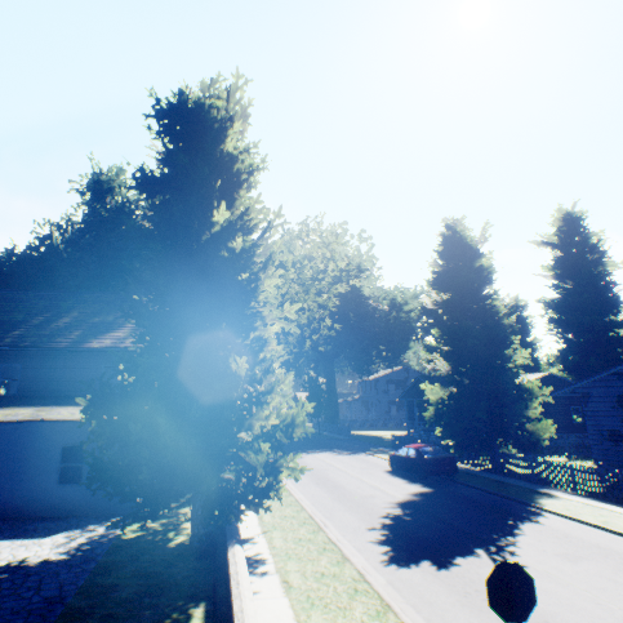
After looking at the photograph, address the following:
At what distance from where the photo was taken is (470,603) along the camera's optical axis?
920 centimetres

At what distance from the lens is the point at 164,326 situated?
12.5 metres

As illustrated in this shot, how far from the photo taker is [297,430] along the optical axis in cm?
1348

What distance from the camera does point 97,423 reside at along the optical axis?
12.0 metres

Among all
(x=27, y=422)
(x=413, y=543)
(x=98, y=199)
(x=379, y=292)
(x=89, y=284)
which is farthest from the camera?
(x=379, y=292)

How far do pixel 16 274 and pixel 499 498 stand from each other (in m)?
37.5

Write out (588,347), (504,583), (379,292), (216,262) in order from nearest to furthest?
(504,583) < (216,262) < (588,347) < (379,292)

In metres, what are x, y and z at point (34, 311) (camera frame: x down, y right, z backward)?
(-0.02, -16.69, -23.32)

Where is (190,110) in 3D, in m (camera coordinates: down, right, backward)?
(-6.88, -4.17, -13.37)

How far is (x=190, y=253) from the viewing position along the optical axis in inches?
452

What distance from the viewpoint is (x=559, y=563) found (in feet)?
38.0

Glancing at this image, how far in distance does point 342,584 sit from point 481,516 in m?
8.46

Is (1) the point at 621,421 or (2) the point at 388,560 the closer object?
(2) the point at 388,560

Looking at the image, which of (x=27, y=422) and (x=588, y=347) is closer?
(x=27, y=422)

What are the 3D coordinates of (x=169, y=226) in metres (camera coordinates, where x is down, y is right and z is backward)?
(-2.70, -4.51, -12.50)

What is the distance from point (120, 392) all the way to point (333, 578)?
7.15m

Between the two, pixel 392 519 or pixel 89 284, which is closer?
pixel 392 519

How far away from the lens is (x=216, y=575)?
10.0 meters

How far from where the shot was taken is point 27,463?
15211mm

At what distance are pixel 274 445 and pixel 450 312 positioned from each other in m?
17.0

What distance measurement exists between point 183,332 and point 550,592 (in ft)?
35.8

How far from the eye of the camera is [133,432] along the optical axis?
31.2 feet

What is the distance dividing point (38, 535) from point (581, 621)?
47.2 feet
